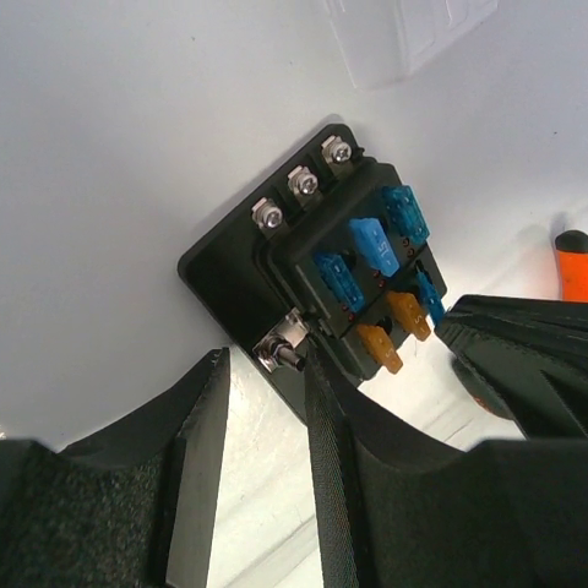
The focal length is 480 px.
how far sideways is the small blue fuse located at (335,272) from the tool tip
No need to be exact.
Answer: 3 centimeters to the right
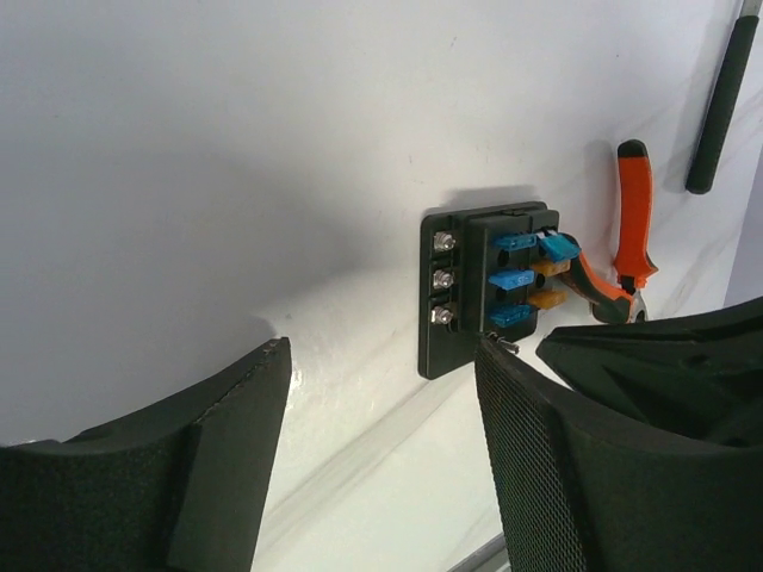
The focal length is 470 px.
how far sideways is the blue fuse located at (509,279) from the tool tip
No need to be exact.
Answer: 6 centimeters to the right
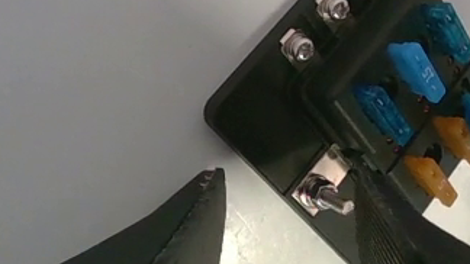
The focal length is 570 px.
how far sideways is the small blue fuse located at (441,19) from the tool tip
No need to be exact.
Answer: 5 centimeters to the right
